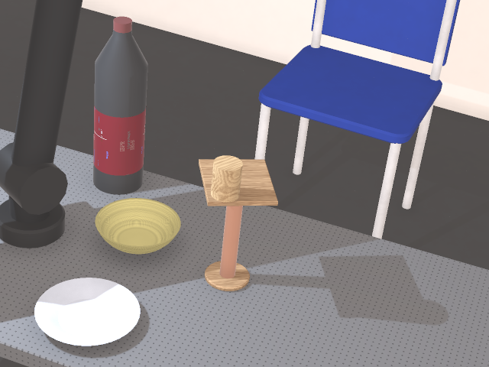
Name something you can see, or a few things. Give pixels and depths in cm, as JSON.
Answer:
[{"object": "plate", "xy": [87, 311], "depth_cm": 146.0}, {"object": "cylinder", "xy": [226, 178], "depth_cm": 139.1}]

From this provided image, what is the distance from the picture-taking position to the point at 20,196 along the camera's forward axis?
151.5 centimetres

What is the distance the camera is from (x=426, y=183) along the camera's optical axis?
10.842ft

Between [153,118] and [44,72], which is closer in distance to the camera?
[44,72]

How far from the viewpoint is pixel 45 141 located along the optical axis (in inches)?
59.63

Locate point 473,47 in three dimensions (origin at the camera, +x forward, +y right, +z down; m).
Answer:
(3.621, 0.839, -0.497)

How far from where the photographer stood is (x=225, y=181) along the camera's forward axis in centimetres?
139.4

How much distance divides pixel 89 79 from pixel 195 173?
0.74 metres

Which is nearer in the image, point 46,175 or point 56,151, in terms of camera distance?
point 46,175

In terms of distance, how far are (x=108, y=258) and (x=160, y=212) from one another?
13.0cm

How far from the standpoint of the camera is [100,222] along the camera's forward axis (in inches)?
63.33

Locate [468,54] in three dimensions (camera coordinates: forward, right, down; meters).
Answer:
(3.641, 0.826, -0.474)

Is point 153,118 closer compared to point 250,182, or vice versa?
point 250,182

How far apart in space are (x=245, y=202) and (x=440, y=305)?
14.75 inches

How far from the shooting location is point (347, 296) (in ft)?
5.10

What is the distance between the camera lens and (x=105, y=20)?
13.682 feet

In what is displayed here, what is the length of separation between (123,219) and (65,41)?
34.1 centimetres

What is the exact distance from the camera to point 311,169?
3.31m
